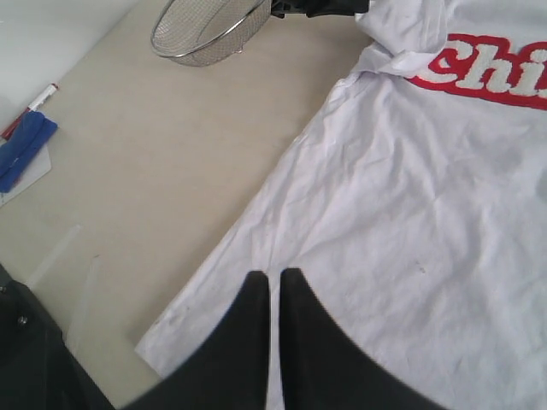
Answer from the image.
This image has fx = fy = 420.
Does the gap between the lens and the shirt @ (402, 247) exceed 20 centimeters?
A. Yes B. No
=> A
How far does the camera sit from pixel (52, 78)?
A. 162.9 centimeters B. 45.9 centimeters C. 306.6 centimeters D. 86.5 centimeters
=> D
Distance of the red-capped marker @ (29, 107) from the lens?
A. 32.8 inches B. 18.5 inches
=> A
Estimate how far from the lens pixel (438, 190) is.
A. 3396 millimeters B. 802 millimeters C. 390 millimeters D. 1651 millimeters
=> C
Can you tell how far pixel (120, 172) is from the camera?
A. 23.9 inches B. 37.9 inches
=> A
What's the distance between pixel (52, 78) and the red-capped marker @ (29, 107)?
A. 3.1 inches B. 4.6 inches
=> A
